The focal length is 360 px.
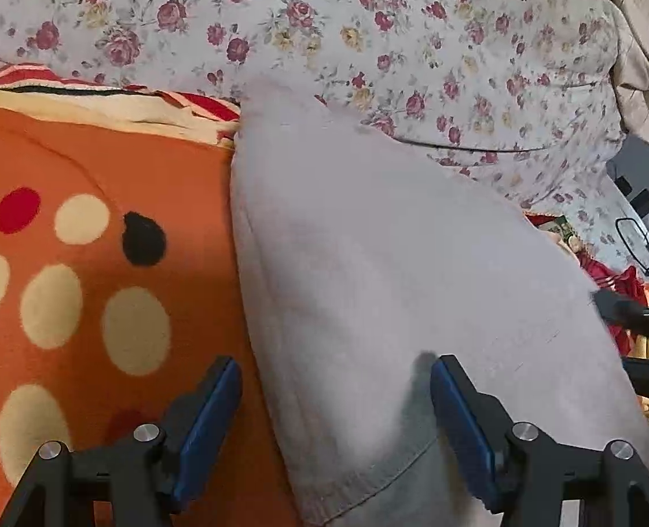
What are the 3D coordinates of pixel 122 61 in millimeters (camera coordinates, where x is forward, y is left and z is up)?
(222, 167, 165)

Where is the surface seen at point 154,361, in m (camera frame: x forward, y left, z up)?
(0.117, 0.063, -0.036)

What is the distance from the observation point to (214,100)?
0.272m

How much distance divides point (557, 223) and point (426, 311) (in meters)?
0.463

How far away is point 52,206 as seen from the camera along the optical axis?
5.47 inches

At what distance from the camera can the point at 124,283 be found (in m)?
0.133

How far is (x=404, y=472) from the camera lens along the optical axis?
0.096 meters

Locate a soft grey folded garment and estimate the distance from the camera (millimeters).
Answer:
(395, 275), 149 millimeters

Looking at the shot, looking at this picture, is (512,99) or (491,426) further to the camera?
(512,99)

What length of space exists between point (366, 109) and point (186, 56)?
18.0cm

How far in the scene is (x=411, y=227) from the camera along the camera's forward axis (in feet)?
0.566

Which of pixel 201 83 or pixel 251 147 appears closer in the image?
pixel 251 147

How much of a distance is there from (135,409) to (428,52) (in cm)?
41.1

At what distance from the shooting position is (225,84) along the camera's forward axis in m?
0.269

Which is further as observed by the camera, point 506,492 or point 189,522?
point 189,522

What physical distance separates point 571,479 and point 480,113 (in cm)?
43.8

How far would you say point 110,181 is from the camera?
0.171m

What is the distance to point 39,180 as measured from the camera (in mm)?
144

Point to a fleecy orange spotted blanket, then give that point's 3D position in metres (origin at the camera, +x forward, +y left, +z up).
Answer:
[48, 286], at (0.112, 0.113, -0.009)
